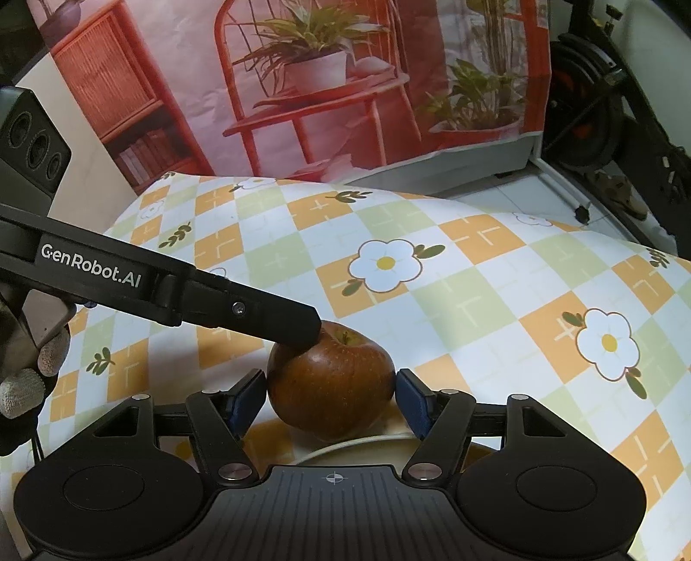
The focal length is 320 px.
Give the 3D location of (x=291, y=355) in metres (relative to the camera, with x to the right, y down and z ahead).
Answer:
(-0.017, 0.022, 0.132)

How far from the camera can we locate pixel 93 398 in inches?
9.20

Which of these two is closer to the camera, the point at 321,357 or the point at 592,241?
the point at 321,357

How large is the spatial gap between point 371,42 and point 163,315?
755 mm

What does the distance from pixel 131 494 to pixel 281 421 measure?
0.495ft

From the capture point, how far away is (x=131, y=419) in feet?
0.239

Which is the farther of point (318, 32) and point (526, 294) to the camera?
point (318, 32)

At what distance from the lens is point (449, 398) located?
93mm

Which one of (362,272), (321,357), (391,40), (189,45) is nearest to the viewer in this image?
(321,357)

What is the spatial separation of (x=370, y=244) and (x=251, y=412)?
0.598ft

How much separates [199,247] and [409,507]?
32.7 centimetres

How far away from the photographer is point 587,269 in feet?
0.632

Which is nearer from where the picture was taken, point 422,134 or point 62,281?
point 62,281

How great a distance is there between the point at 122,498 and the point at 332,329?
11.3cm

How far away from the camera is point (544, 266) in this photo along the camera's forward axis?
0.206 m

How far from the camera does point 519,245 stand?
0.734 feet

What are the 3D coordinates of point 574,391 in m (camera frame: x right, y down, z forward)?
(0.147, 0.054, 0.148)

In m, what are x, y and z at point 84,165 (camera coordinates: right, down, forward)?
(-0.795, -0.439, 0.742)

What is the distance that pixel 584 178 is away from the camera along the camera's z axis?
810 millimetres

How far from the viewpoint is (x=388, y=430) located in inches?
6.67

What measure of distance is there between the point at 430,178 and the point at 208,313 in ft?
3.112

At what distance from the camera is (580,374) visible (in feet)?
0.500

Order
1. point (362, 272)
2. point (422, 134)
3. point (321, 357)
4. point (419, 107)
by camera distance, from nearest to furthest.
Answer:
point (321, 357)
point (362, 272)
point (419, 107)
point (422, 134)
